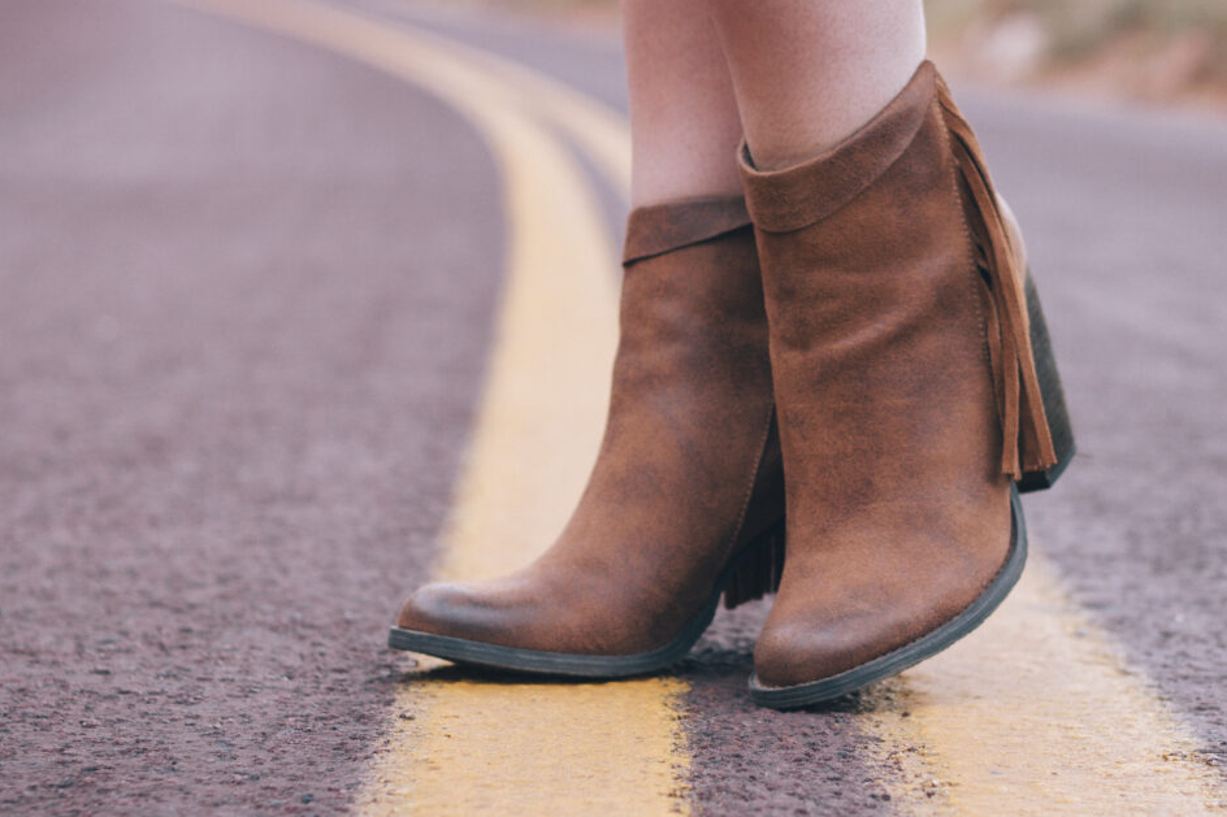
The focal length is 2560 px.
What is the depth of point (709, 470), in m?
1.00
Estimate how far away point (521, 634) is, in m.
0.95
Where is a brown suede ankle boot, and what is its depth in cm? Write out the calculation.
Position in the image: (900, 399)
Edge pixels: (878, 679), (928, 62)
Span in pixels = √((928 - 878)² + (679 - 62)²) = 619 px
Physical span ≈ 23.3 cm
Depth = focal length · physical span / span in pixels = 2560 · 23.3 / 619 = 96.4 cm
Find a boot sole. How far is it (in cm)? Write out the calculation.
Position in the image: (555, 656)
Edge pixels: (394, 650), (686, 652)
Span in pixels = √((686 - 394)² + (652 - 650)²) = 292 px
Physical span ≈ 10.9 cm
Depth = focal length · physical span / span in pixels = 2560 · 10.9 / 292 = 95.6 cm
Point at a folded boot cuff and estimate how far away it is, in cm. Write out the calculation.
Position in the image: (839, 163)
Edge pixels: (754, 221), (936, 96)
Span in pixels = √((936 - 754)² + (221 - 96)²) = 221 px
Physical span ≈ 8.2 cm
Depth = focal length · physical span / span in pixels = 2560 · 8.2 / 221 = 95.0 cm
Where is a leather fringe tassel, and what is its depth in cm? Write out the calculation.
Position in the image: (1009, 311)
Edge pixels: (941, 79), (1035, 472)
Span in pixels = √((1035 - 941)² + (472 - 79)²) = 404 px
Physical span ≈ 15.3 cm
Depth = focal length · physical span / span in pixels = 2560 · 15.3 / 404 = 97.0 cm
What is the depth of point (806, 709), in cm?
92.4
